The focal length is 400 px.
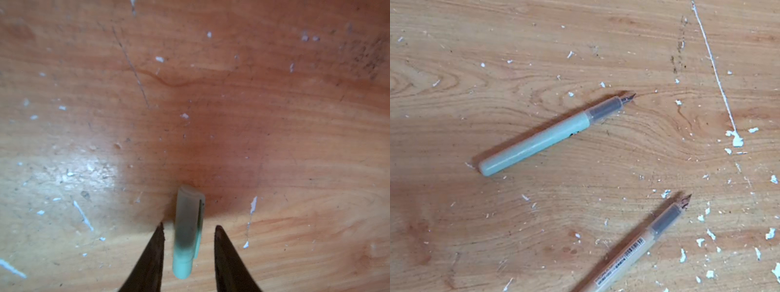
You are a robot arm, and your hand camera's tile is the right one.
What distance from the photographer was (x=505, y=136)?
0.933ft

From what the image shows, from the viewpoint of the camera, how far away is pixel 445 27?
0.302m

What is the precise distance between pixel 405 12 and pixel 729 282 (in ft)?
0.957

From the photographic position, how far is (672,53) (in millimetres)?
342

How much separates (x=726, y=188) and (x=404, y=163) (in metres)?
0.229

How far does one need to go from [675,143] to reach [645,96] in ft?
0.141

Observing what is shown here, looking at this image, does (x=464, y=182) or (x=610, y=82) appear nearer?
(x=464, y=182)

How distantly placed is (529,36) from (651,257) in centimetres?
17.8

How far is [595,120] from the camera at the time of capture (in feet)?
0.967

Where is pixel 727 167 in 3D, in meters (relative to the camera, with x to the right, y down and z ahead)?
(0.117, 0.016, 0.315)

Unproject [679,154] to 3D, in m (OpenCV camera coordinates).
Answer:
(0.076, 0.007, 0.309)

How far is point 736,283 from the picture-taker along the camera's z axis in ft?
0.926

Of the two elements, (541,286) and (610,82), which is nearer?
(541,286)

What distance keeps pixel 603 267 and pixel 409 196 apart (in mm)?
128

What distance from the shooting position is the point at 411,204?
0.255 meters

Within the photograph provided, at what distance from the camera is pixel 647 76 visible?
328 millimetres

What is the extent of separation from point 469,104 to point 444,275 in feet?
0.349

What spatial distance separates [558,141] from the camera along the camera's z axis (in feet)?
0.933

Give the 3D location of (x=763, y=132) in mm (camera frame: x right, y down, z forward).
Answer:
(156, -10, 335)

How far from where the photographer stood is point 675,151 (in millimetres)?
309
